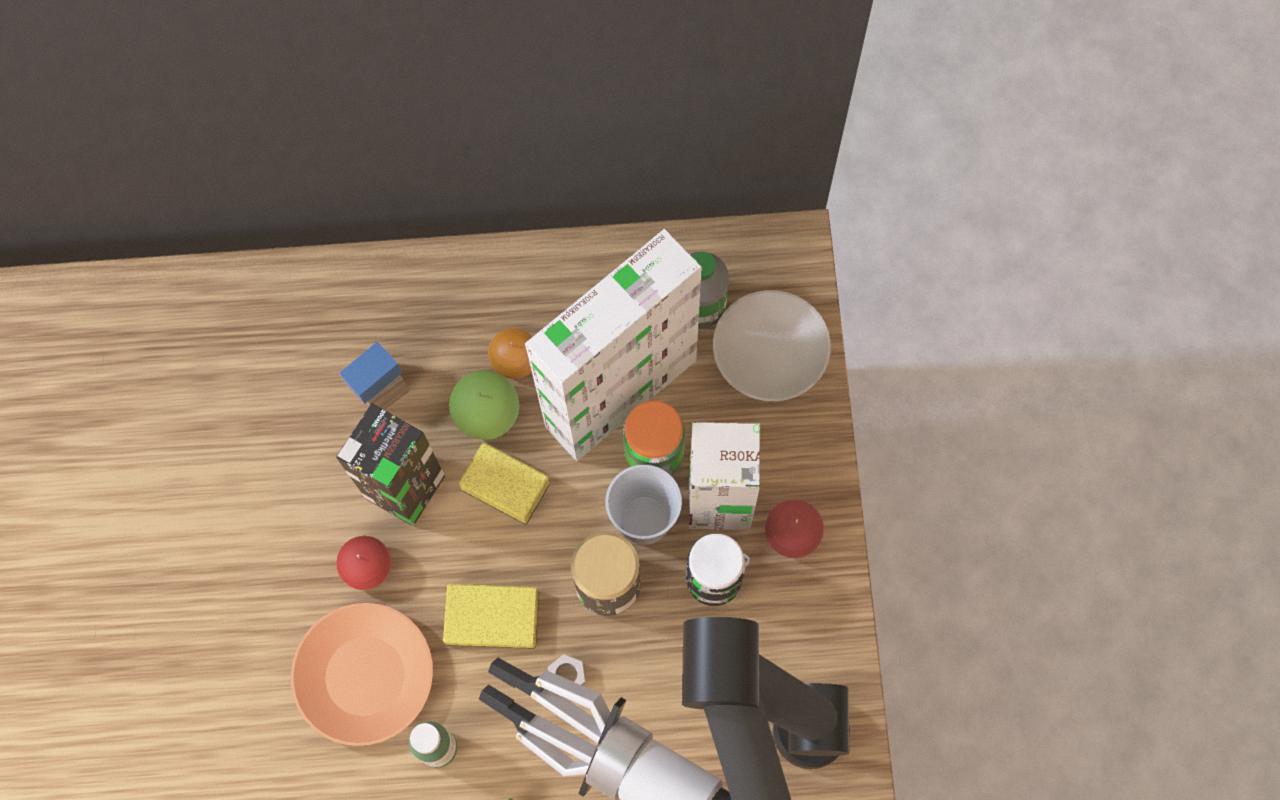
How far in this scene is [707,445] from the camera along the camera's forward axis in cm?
172.6

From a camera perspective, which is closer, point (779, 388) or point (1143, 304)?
point (779, 388)

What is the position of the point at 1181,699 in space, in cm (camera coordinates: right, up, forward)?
(86.7, -48.0, 264.4)

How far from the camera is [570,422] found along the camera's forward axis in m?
1.777

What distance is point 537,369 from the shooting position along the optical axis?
5.595 feet

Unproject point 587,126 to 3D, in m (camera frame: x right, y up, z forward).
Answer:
(-0.059, 0.308, 1.859)

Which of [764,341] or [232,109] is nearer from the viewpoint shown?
[232,109]

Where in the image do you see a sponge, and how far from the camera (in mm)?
[491,616], 1851 mm

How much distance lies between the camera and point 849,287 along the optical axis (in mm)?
2862

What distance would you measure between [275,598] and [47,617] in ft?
0.854

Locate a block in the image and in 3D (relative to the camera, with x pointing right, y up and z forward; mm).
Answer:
[370,372], at (-307, 31, 1878)

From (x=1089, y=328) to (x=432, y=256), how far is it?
1316 millimetres

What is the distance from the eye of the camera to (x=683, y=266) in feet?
5.507

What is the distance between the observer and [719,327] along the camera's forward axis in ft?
6.378

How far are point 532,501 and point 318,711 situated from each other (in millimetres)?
332

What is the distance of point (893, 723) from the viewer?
263.9 cm

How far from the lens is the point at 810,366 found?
6.386ft

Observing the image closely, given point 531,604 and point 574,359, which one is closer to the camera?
point 574,359

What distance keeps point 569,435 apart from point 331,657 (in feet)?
1.210
